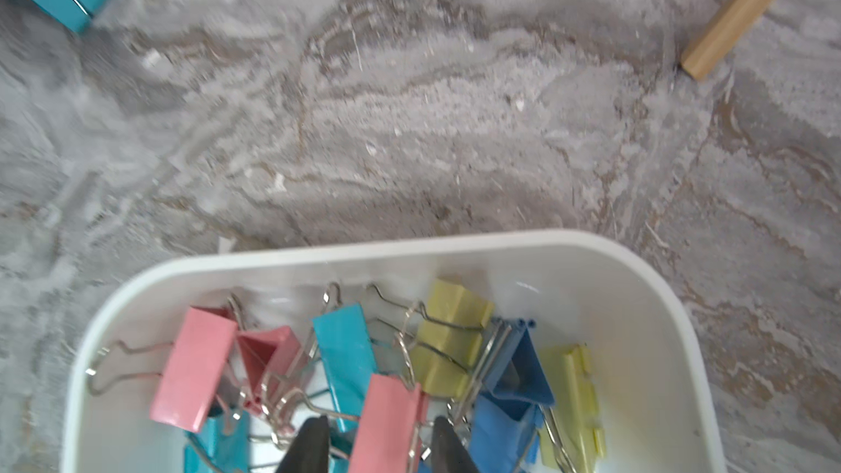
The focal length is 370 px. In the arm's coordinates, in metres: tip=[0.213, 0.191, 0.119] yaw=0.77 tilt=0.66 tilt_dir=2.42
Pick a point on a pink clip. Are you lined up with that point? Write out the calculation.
Pink clip: at (201, 350)
Where the gripper would land, going straight down: (390, 382)
Error right in the image ≈ -0.091 m
Error up in the image ≈ 0.011 m
Image right, in the arm's axes = (cos(yaw), sin(yaw)) = (cos(0.77), sin(0.77)) = (0.718, 0.696)
Image up, in the arm's axes = (-sin(yaw), cos(yaw)) = (-0.696, 0.718)
Move = error right × image right + error up × image up = -0.091 × (0.718, 0.696) + 0.011 × (-0.696, 0.718) = (-0.073, -0.055) m
Goal = tip + move = (0.213, 0.191) + (-0.073, -0.055) = (0.140, 0.136) m
Distance to move = √((-0.073)² + (-0.055)²) = 0.091 m
Lined up (within 0.02 m)? 0.091 ≥ 0.02, so no
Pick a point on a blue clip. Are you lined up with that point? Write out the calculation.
Blue clip: at (340, 327)
Where the gripper would land, going straight down: (390, 382)
Error right in the image ≈ -0.024 m
Error up in the image ≈ 0.021 m
Image right, in the arm's axes = (cos(yaw), sin(yaw)) = (cos(0.77), sin(0.77)) = (0.718, 0.696)
Image up, in the arm's axes = (-sin(yaw), cos(yaw)) = (-0.696, 0.718)
Move = error right × image right + error up × image up = -0.024 × (0.718, 0.696) + 0.021 × (-0.696, 0.718) = (-0.032, -0.002) m
Goal = tip + move = (0.213, 0.191) + (-0.032, -0.002) = (0.181, 0.189) m
Distance to move = √((-0.032)² + (-0.002)²) = 0.032 m
Lined up (within 0.02 m)? 0.032 ≥ 0.02, so no
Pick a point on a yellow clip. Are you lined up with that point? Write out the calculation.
Yellow clip: at (567, 366)
Where the gripper would land, going straight down: (390, 382)
Error right in the image ≈ 0.088 m
Error up in the image ≈ 0.003 m
Image right, in the arm's axes = (cos(yaw), sin(yaw)) = (cos(0.77), sin(0.77)) = (0.718, 0.696)
Image up, in the arm's axes = (-sin(yaw), cos(yaw)) = (-0.696, 0.718)
Move = error right × image right + error up × image up = 0.088 × (0.718, 0.696) + 0.003 × (-0.696, 0.718) = (0.061, 0.063) m
Goal = tip + move = (0.213, 0.191) + (0.061, 0.063) = (0.274, 0.254) m
Distance to move = √(0.061² + 0.063²) = 0.088 m
Lined up (within 0.02 m)? 0.088 ≥ 0.02, so no
